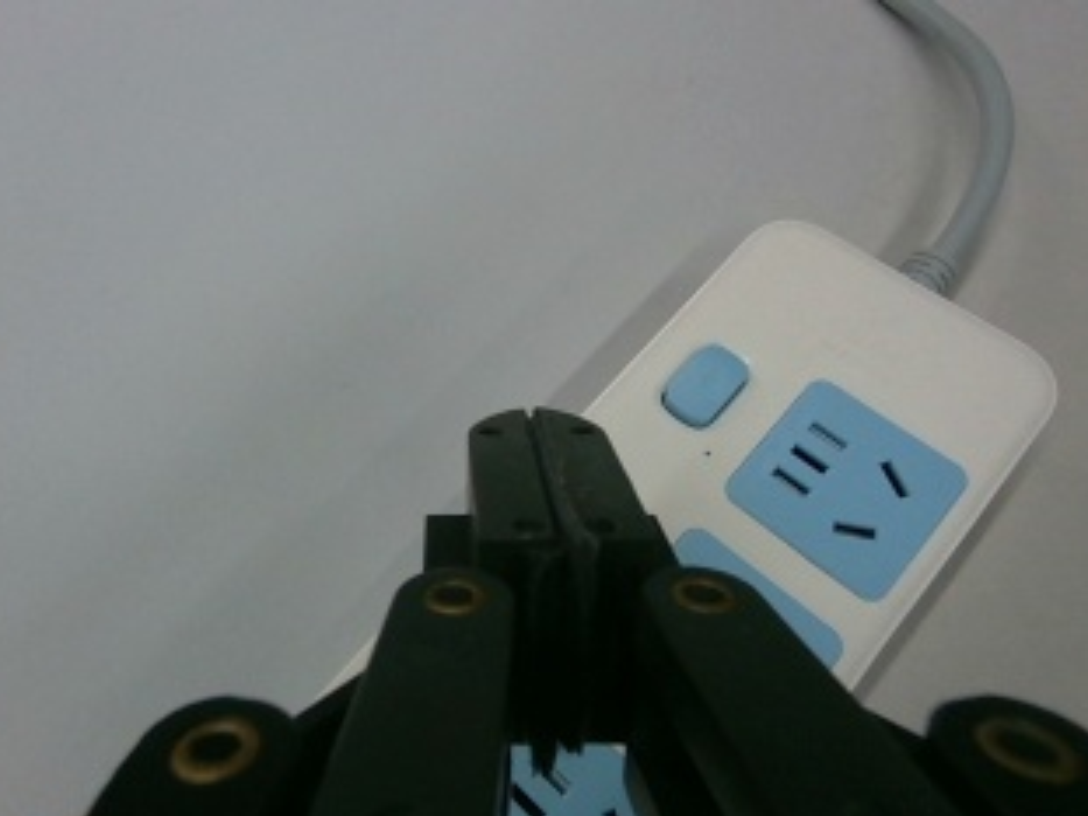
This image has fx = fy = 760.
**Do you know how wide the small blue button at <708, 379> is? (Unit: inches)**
I'd say 0.5 in.

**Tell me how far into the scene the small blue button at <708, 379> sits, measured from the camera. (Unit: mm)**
About 161 mm.

